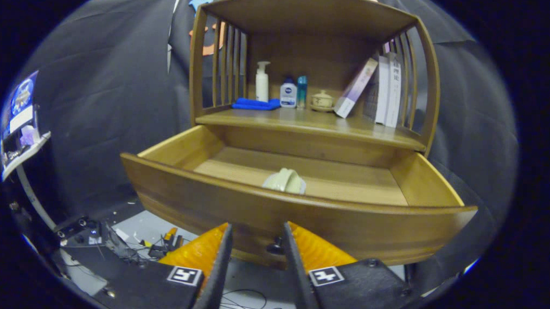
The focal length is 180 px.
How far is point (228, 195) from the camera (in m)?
0.144
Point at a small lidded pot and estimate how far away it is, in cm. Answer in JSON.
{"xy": [322, 101], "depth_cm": 53.2}
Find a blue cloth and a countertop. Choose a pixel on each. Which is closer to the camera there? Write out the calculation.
Blue cloth: at (256, 103), depth ≈ 54.4 cm
Countertop: at (308, 123), depth ≈ 35.1 cm
Comparison: 35.1 < 54.4
Closer: countertop
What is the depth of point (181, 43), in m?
0.848
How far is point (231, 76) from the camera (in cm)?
51.9
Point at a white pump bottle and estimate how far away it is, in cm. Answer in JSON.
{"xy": [263, 82], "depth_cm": 56.4}
